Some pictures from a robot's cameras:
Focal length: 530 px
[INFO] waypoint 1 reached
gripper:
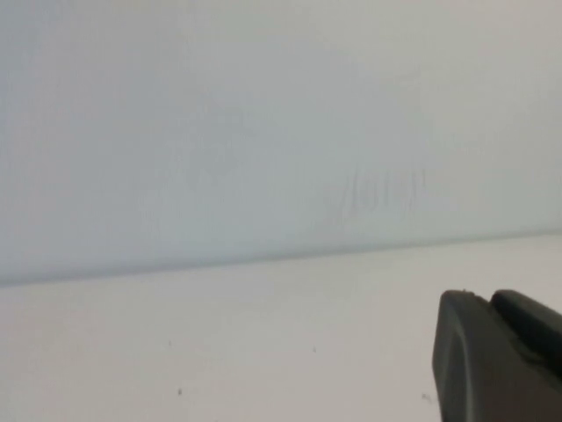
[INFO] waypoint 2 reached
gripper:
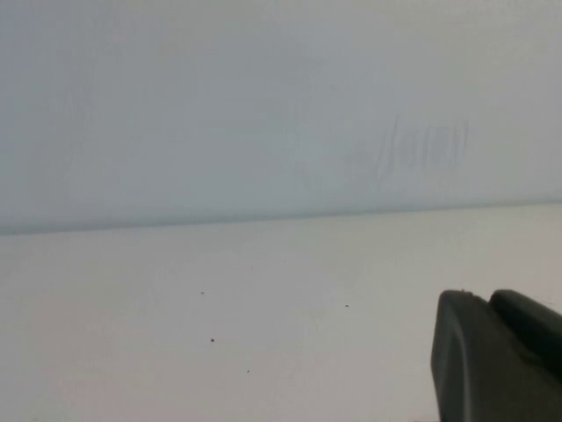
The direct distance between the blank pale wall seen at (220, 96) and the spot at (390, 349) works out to 35 cm.
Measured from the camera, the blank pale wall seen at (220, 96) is 61 cm away.
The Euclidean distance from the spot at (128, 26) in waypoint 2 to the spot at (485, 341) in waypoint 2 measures 57 cm.
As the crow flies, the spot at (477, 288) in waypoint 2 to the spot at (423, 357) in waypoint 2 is 13 cm.
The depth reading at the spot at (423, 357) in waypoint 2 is 40 cm.
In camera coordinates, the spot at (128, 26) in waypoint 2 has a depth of 57 cm.
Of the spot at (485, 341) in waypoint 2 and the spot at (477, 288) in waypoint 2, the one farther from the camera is the spot at (477, 288) in waypoint 2.
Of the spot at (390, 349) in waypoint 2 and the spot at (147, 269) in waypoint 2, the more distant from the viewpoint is the spot at (147, 269) in waypoint 2.
